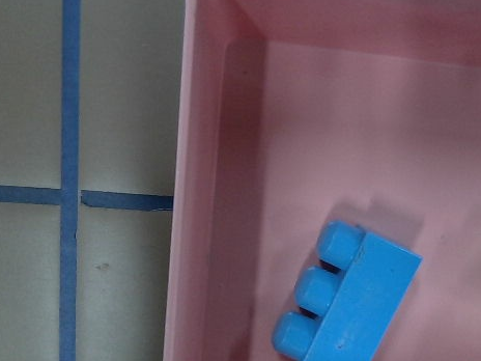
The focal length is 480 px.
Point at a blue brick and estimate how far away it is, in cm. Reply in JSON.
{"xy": [351, 303], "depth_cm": 28.5}
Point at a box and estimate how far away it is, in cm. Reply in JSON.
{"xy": [440, 115], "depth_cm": 30.7}
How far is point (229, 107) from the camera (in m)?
0.294
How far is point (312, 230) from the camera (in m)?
0.310
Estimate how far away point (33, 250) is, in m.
0.297
